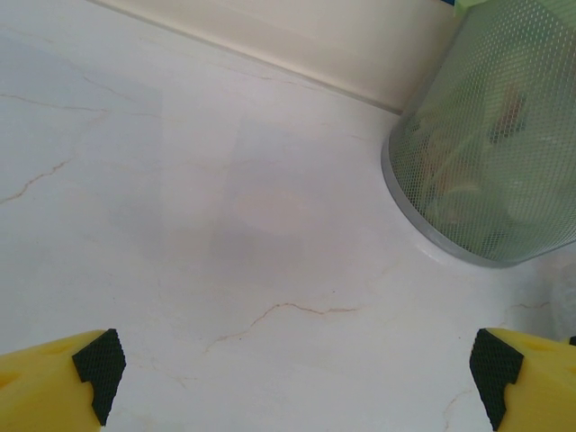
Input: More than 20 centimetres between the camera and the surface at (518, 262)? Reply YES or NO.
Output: YES.
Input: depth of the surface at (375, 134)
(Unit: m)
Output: The depth is 0.428 metres.
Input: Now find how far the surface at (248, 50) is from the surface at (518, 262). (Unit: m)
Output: I'd say 0.398 metres.
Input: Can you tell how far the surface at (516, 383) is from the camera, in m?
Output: I'd estimate 0.076 metres.
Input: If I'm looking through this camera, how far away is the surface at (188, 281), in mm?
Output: 267 millimetres from the camera.
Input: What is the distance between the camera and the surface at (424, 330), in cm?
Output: I'd estimate 30.5 centimetres.
